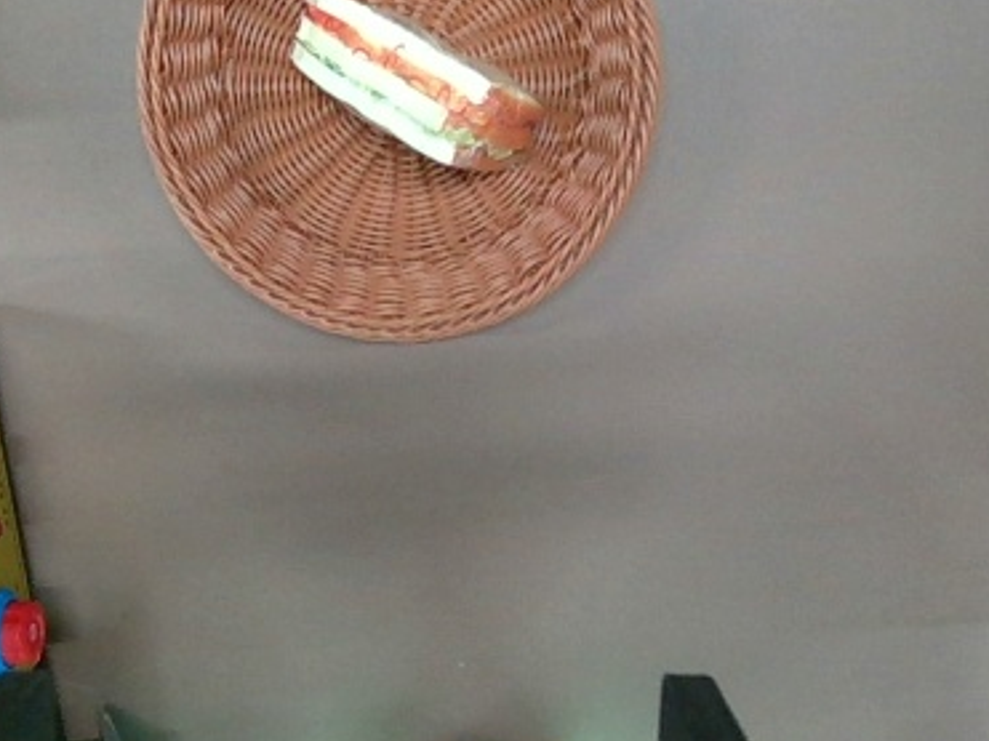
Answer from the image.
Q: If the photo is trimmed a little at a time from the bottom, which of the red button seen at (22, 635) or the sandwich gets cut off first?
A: the red button
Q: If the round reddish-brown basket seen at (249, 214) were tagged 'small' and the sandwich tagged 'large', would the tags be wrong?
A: yes
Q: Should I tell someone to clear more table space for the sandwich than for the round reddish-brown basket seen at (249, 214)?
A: no
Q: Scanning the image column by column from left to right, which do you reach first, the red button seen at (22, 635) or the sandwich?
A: the red button
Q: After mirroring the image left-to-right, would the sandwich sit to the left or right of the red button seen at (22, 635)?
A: left
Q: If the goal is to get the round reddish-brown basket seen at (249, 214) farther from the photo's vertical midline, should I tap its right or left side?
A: right
